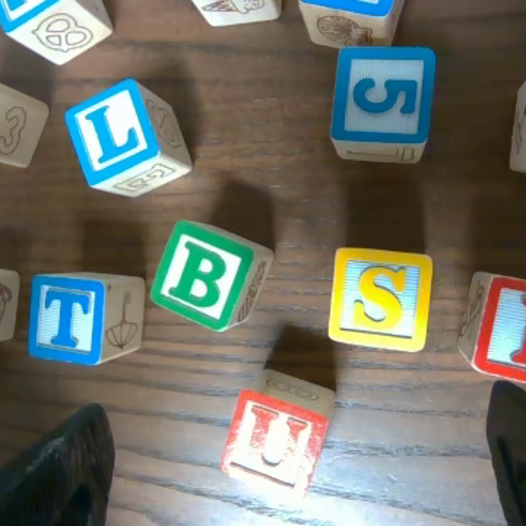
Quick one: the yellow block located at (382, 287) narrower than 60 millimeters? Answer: Yep
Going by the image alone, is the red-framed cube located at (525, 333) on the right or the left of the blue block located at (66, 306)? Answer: Right
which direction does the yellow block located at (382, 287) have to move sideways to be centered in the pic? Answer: Left
